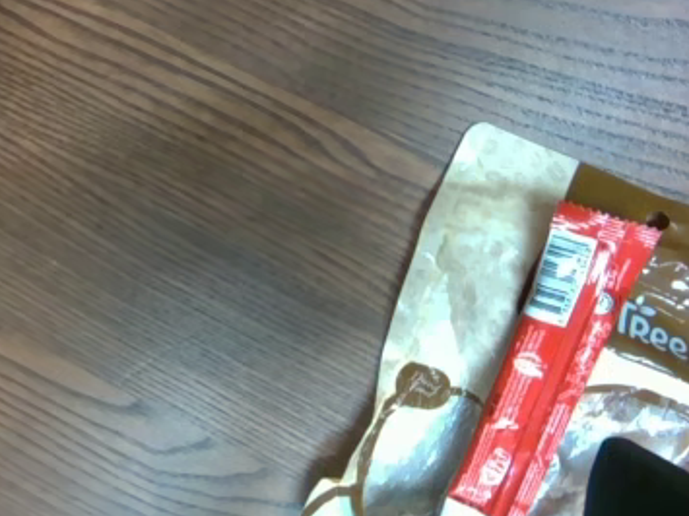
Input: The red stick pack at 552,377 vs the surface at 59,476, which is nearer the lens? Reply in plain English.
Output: Of the red stick pack at 552,377 and the surface at 59,476, the camera is closer to the red stick pack at 552,377.
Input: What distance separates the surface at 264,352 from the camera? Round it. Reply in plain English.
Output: The z-distance from the camera to the surface at 264,352 is 29 centimetres.
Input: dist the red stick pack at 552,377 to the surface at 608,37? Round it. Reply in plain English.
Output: The actual distance between the red stick pack at 552,377 and the surface at 608,37 is close to 13 centimetres.
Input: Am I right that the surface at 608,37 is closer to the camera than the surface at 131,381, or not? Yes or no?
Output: Yes
